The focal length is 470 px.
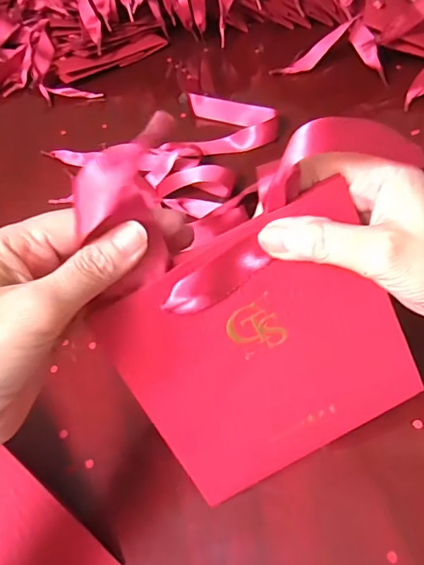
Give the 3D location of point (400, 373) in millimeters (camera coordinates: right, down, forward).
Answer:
(107, 51, 264)

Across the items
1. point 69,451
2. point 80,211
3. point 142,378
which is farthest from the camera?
point 69,451

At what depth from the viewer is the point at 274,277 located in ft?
0.77

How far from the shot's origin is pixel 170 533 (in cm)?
27.1

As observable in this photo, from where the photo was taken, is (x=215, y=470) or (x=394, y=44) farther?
(x=394, y=44)

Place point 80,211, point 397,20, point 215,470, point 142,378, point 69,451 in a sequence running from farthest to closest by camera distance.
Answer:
point 397,20, point 69,451, point 215,470, point 142,378, point 80,211

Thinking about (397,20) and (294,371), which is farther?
(397,20)

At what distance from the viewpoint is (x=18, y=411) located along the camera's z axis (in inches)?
7.73

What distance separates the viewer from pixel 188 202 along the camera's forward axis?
1.374 ft

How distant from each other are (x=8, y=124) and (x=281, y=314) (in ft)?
1.47

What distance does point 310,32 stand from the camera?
1.937 ft

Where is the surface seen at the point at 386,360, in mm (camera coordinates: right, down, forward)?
(97, 43, 261)

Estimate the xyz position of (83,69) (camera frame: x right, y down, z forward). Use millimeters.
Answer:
(-153, -255, 559)

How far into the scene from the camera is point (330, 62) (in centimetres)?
59.6

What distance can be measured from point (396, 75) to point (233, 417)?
432mm

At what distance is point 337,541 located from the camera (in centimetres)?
25.7

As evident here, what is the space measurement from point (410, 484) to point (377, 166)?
7.20 inches

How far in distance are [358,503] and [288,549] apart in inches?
1.84

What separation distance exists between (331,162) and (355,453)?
17.3 centimetres

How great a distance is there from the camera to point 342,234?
0.674 feet

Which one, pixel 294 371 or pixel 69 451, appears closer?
pixel 294 371

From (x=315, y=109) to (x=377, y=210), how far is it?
47.2 cm

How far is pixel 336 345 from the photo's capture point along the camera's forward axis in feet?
0.83
